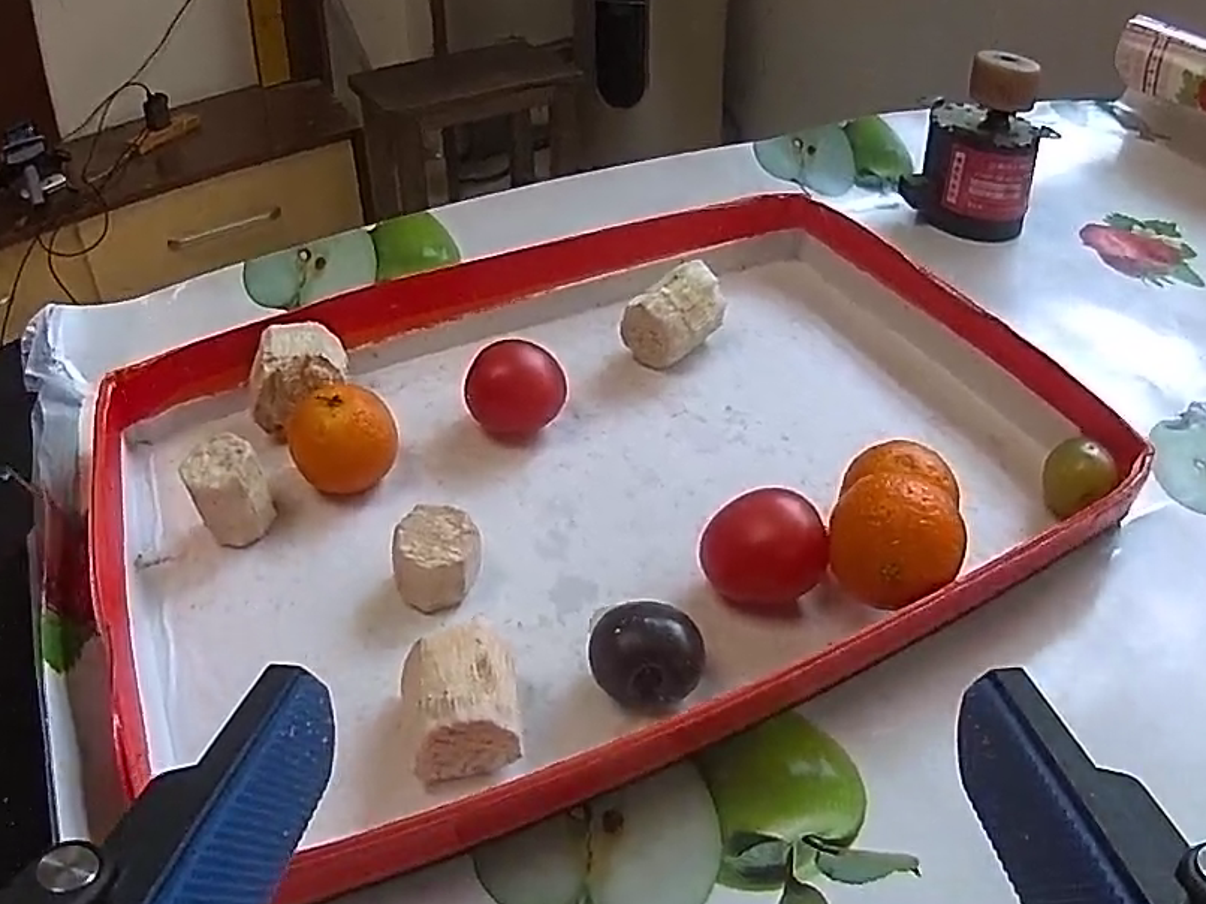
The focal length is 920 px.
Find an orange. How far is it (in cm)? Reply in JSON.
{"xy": [895, 529], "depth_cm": 22.0}
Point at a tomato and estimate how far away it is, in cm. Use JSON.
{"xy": [762, 548], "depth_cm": 23.6}
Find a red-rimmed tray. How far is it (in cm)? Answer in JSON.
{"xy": [844, 346], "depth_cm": 35.0}
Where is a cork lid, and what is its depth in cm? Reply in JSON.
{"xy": [1003, 83], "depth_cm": 38.7}
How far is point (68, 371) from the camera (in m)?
0.313
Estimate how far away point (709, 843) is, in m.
0.197
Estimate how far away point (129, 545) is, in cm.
25.9
